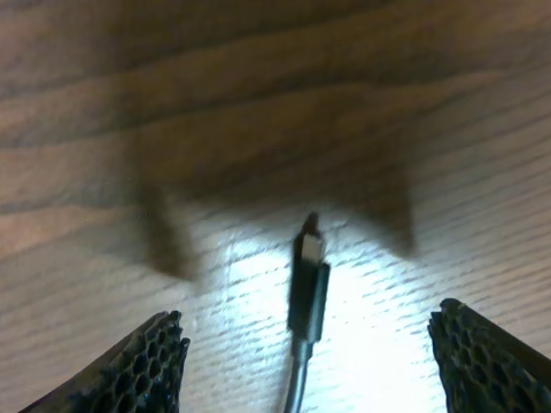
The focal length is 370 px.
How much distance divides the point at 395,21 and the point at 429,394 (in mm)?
119

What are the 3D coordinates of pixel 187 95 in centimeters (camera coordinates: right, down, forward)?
(-2.3, -2.9, 9.8)

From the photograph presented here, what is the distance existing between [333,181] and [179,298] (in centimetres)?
5.9

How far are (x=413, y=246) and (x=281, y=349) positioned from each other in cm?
5.4

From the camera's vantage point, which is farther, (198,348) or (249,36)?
(198,348)

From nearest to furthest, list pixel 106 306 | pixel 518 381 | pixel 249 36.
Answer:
pixel 518 381, pixel 249 36, pixel 106 306

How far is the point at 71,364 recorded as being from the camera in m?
0.126

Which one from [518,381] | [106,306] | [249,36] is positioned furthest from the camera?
[106,306]

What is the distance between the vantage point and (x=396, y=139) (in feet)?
0.326

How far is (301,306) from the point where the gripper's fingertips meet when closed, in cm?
2.0

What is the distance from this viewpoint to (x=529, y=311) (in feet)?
0.375

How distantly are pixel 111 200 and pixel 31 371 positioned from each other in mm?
69

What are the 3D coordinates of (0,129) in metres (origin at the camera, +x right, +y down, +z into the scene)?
(-0.073, -0.021, 0.103)

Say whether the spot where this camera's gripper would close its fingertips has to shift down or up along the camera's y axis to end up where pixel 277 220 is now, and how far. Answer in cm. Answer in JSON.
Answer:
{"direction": "up", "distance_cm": 3.0}

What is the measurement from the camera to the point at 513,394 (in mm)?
58

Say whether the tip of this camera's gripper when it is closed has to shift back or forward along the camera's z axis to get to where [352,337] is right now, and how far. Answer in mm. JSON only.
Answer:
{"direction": "forward", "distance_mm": 24}

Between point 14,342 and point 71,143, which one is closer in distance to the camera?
point 71,143

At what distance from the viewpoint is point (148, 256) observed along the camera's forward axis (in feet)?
0.370

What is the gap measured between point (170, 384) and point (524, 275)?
0.352ft

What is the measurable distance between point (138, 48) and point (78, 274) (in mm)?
69

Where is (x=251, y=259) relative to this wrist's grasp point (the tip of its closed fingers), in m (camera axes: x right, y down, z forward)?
(-0.012, -0.018, 0.017)

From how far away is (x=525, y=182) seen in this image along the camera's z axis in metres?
0.102

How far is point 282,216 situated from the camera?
10.7cm

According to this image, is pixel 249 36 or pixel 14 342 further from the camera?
pixel 14 342

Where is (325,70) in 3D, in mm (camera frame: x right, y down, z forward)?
(13, -35, 95)

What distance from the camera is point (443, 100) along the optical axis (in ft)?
0.314

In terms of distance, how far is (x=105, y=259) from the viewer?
0.114 meters
